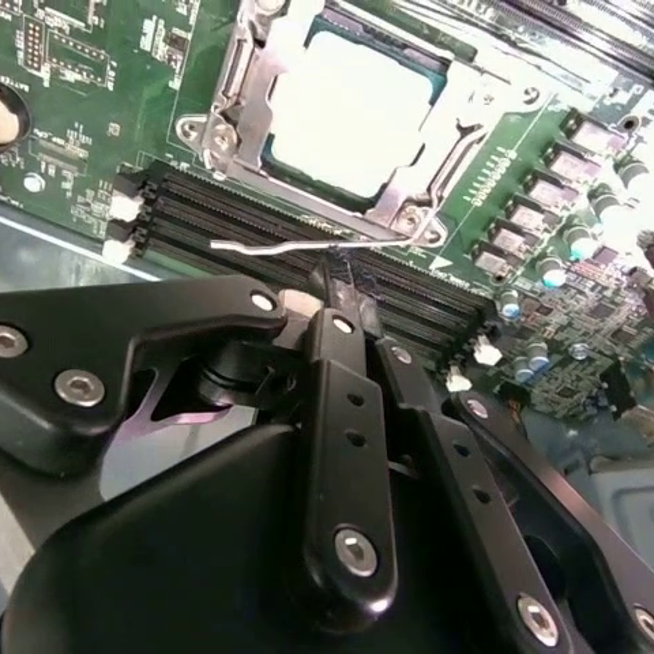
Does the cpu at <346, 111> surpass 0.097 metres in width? no
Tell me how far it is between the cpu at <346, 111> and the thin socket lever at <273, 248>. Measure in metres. approx 0.061 metres
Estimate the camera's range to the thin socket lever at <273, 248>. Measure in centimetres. Its depth is about 20.7 centimetres.
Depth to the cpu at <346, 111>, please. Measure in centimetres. About 16.4 centimetres from the camera.
